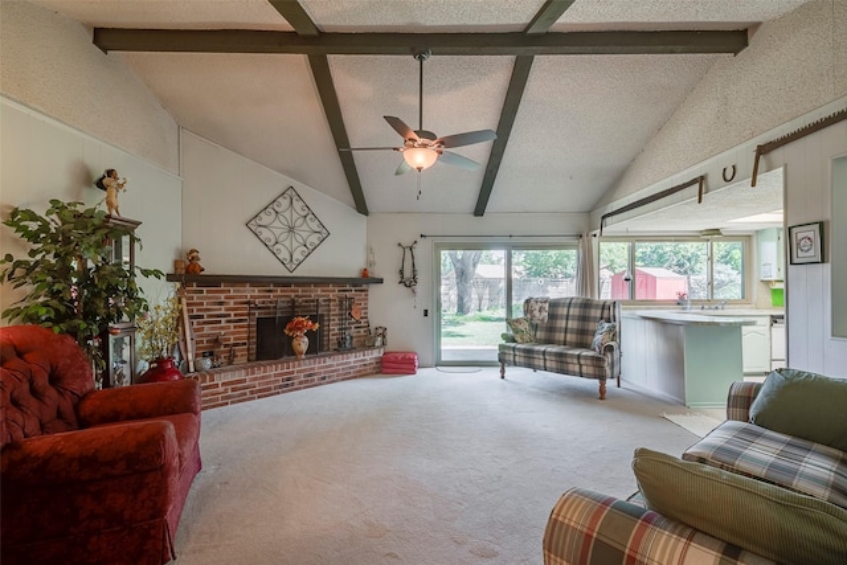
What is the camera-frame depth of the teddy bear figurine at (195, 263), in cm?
400.0
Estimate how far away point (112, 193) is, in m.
2.92
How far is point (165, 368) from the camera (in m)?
3.25
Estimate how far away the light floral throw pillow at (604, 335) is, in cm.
433.8
